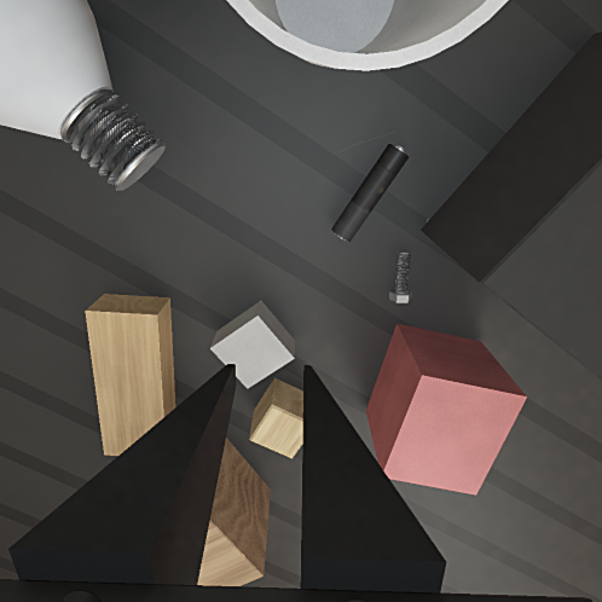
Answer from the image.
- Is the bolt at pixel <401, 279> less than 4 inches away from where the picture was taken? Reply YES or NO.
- NO
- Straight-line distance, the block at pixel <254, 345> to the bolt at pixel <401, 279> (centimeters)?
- 7.6 centimeters
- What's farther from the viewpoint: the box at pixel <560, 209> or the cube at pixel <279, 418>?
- The cube
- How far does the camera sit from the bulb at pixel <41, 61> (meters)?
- 0.124 meters
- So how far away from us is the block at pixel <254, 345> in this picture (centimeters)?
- 19.9 centimeters
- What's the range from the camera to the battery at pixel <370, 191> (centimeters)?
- 17.8 centimeters
